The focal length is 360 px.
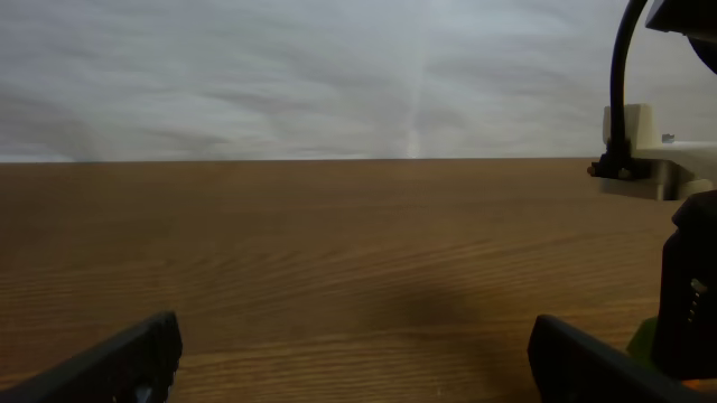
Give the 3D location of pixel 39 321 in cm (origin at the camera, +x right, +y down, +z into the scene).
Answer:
(-26.3, 10.1, 30.5)

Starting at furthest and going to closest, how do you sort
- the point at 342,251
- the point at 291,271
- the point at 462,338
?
1. the point at 342,251
2. the point at 291,271
3. the point at 462,338

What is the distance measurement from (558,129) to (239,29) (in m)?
0.617

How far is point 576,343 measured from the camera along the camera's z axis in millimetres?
77

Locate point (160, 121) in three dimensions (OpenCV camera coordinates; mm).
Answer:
(-298, -127, 568)

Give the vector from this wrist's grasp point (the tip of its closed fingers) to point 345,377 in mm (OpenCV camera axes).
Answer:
(-4, 100, 184)

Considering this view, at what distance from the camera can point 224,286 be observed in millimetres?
358

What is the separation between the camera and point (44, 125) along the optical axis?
21.13 inches

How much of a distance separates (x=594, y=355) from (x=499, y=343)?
27.8cm

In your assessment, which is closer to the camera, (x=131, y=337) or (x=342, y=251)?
(x=131, y=337)

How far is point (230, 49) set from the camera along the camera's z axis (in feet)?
1.763

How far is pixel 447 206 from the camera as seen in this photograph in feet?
1.750

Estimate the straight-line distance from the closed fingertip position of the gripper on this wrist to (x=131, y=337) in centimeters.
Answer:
5.2

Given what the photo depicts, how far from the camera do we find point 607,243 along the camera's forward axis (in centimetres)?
47.8

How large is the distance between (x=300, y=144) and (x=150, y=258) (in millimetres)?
320

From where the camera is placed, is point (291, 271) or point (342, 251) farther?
point (342, 251)

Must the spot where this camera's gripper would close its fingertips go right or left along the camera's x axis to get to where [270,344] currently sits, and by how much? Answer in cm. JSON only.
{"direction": "left", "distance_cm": 6.7}

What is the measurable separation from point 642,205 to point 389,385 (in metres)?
0.559

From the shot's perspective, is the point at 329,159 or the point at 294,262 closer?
the point at 294,262

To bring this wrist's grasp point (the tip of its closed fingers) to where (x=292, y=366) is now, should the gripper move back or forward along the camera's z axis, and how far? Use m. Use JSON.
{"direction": "forward", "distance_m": 0.189}

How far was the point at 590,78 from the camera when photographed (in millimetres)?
674

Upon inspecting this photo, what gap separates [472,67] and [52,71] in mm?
640

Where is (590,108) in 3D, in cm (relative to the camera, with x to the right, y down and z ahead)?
(47.2, -18.5, 70.6)

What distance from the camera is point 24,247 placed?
38.6 cm

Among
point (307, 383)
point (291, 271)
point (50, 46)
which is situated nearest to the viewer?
point (307, 383)

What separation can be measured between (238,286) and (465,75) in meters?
0.508

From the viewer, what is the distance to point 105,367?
71 millimetres
